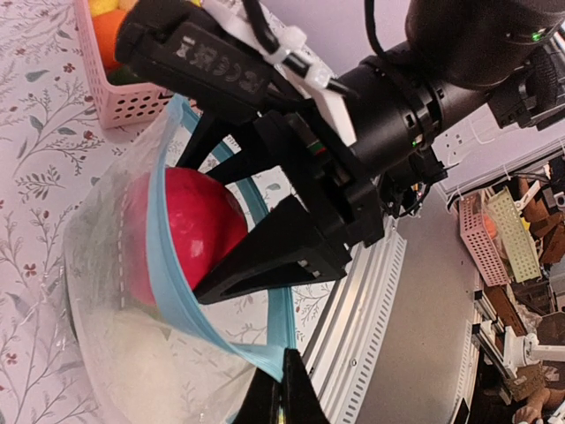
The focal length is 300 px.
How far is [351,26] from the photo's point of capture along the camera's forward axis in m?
0.616

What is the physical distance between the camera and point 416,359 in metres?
0.474

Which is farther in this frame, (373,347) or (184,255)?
(373,347)

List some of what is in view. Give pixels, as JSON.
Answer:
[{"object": "zip-top bag", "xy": [97, 344]}, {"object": "zipper", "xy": [172, 265]}]

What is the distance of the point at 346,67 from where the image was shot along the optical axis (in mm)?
693

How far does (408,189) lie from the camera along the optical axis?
23.88 inches

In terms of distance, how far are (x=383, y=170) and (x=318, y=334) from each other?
0.295 metres

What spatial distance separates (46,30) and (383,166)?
463 mm

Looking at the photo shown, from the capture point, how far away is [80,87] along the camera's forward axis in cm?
29.7

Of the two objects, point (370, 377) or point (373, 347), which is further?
point (373, 347)

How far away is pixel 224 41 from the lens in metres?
0.077

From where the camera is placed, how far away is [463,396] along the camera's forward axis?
538 mm

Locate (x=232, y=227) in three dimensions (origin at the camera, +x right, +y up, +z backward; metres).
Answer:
(-0.025, -0.010, -0.158)

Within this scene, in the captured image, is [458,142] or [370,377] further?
[458,142]

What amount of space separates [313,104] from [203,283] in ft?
0.331

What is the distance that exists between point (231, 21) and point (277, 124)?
65 mm

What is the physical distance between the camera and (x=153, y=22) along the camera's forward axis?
70 millimetres

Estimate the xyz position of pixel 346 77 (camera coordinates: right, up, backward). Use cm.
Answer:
(3.4, 6.7, -14.2)
